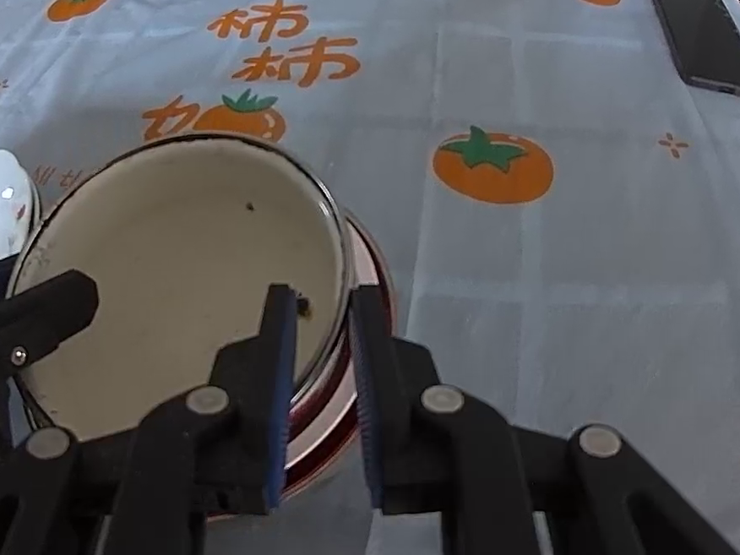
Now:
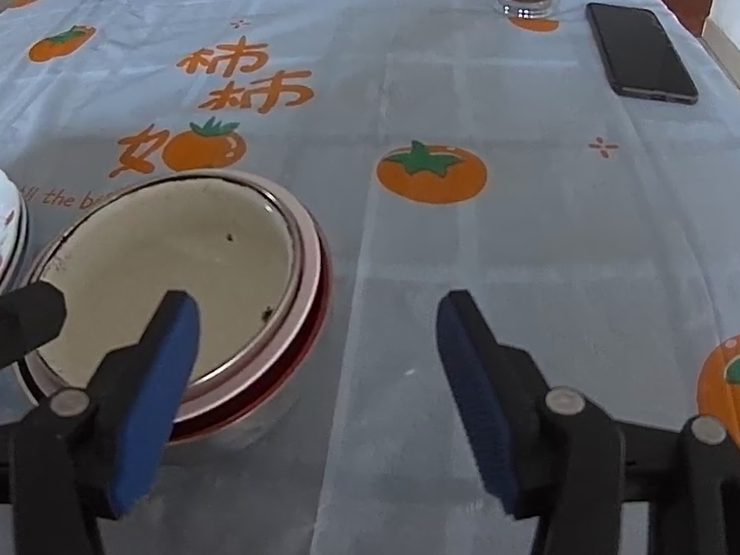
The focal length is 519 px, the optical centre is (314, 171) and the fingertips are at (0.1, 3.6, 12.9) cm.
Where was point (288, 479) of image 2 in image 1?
[332, 526]
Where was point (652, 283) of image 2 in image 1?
[722, 309]
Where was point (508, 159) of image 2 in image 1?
[573, 153]
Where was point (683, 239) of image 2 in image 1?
out of view
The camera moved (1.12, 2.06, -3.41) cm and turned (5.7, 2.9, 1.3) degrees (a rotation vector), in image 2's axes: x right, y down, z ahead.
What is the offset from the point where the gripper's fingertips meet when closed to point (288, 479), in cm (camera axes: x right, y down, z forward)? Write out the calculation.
Match in image 1: (332, 526)
Lens distortion: too large to triangulate
Depth ≈ 17.2 cm
Right of the camera ≈ -1.0 cm
Down from the camera ≈ 11.7 cm
From the fingertips = (right, down, depth) - fingertips = (-1.0, 11.7, 17.2) - (0.1, 3.6, 12.9) = (-1.1, 8.1, 4.3) cm
Would closing now pinch that exact spot? no
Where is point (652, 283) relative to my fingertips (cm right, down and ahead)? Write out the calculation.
Match in image 1: (722, 309)
Lens distortion: too large to triangulate
Depth ≈ 21.1 cm
Right of the camera ≈ 16.6 cm
Down from the camera ≈ 5.5 cm
From the fingertips = (right, down, depth) - fingertips = (16.6, 5.5, 21.1) - (0.1, 3.6, 12.9) = (16.5, 1.9, 8.2) cm
Would closing now pinch that exact spot? no
